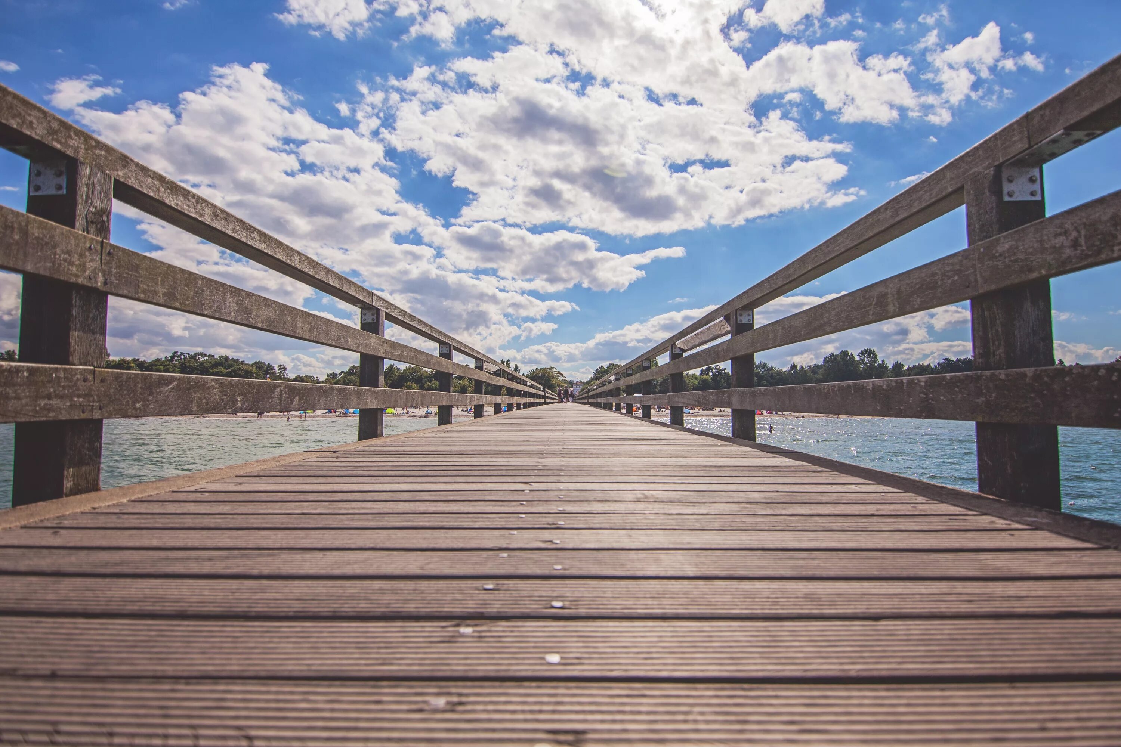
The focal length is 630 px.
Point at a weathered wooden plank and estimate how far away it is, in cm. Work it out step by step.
Position in the image: (520, 518)
Edge pixels: (29, 525), (1018, 525)
Span in pixels = 1018 - 29 = 989 px
Physical span ≈ 263.5 cm
Distance = focal length × physical span / span in pixels = 630 × 263.5 / 989 = 167.9 cm
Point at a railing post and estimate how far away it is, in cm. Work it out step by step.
Position in the image: (63, 334)
Edge pixels: (49, 498), (73, 159)
Span in pixels = √((73 - 49)² + (498 - 159)²) = 340 px
Physical span ≈ 95.4 cm
Distance = focal length × physical span / span in pixels = 630 × 95.4 / 340 = 176.8 cm
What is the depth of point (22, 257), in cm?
158.7
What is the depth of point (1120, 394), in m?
1.49
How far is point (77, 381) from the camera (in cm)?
171.9
